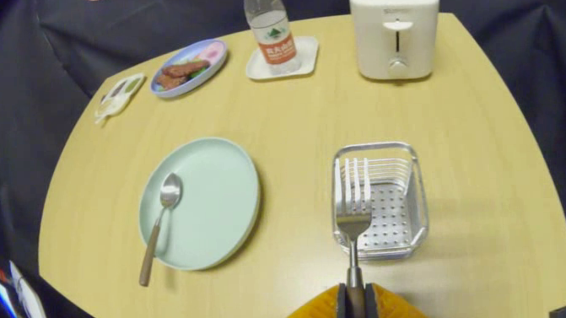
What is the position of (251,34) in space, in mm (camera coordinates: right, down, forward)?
(-104, -366, 637)

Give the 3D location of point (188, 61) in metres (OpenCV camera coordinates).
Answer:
(-0.254, -0.274, 0.612)

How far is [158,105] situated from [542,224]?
73.4 cm

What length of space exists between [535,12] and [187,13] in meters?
1.05

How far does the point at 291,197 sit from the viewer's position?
0.33 metres

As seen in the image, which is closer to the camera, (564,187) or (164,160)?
(164,160)

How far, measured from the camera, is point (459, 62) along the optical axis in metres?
0.38

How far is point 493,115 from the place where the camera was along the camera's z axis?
1.000 ft

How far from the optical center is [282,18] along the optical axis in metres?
0.38

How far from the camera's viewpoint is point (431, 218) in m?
0.26

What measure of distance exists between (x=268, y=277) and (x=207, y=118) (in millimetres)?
326

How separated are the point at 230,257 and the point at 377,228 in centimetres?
17.9

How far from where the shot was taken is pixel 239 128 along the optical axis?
1.426 feet

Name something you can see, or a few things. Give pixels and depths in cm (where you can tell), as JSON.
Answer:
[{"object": "spoon", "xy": [160, 219], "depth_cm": 35.4}, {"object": "pale green plate", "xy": [220, 207], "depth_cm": 34.8}, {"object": "fork", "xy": [353, 203]}, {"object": "wire cutlery holder", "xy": [406, 198]}, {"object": "toaster", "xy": [394, 24], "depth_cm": 29.1}, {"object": "water bottle", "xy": [270, 24]}]

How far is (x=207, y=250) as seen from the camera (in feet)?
1.04

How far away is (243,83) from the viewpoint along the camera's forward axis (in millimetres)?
505

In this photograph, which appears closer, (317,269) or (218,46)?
(317,269)

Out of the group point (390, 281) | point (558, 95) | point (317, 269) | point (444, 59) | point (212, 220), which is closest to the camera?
point (390, 281)
